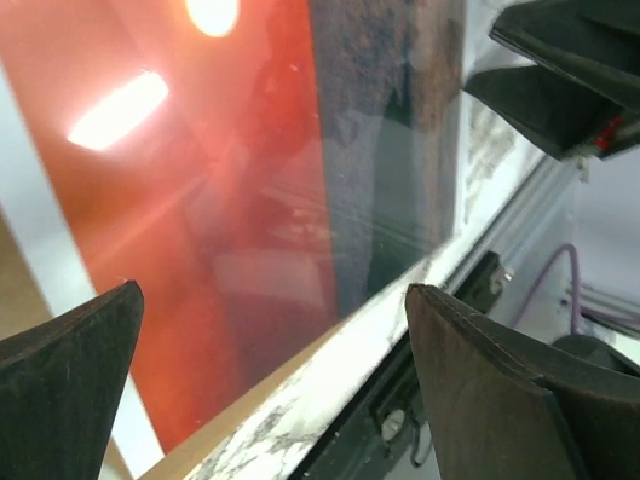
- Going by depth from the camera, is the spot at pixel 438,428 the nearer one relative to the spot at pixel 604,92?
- yes
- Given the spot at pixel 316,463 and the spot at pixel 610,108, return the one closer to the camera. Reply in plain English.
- The spot at pixel 610,108, it seems.
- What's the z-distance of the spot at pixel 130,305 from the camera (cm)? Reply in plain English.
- Roughly 13.7cm from the viewpoint.
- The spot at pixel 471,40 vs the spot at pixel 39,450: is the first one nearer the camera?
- no
